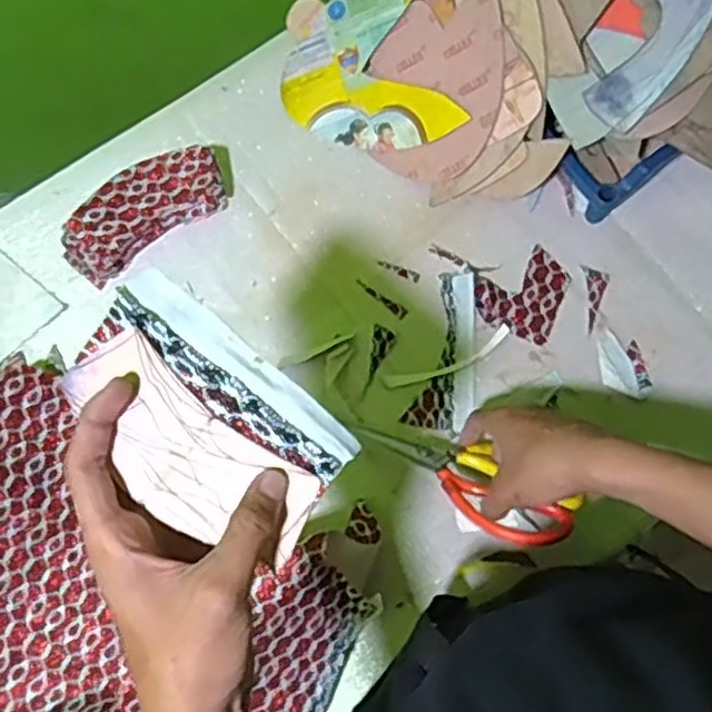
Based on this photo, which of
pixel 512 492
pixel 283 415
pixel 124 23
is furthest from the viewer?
pixel 124 23

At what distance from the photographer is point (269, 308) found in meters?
0.709

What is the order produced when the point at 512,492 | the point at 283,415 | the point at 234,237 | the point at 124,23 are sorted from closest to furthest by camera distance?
the point at 283,415
the point at 512,492
the point at 234,237
the point at 124,23

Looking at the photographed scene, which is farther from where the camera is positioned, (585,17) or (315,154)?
(315,154)

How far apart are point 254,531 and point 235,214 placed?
0.459m

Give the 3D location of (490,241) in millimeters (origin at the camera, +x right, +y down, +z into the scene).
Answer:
(128, -109, 728)

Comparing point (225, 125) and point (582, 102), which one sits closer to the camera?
point (582, 102)

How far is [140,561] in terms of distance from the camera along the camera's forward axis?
33.5 centimetres

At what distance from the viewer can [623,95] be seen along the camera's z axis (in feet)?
2.135

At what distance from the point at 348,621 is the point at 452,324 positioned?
0.907 feet

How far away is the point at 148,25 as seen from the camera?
1.086 metres

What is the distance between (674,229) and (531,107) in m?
0.190

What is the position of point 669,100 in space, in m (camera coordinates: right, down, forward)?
(0.265, -0.216, 0.644)

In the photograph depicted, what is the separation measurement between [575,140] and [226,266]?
0.336 metres

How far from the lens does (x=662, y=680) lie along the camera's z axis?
31.8 cm

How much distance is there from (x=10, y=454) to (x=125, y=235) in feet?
0.701

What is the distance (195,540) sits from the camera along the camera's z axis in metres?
0.364

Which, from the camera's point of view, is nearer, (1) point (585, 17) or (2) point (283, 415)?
(2) point (283, 415)

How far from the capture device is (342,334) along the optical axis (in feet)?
2.297

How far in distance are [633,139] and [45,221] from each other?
1.785ft

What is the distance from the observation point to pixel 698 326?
71.5 centimetres

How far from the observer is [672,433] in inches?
27.08

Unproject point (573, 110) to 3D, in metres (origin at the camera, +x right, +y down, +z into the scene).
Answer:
(0.190, -0.214, 0.665)
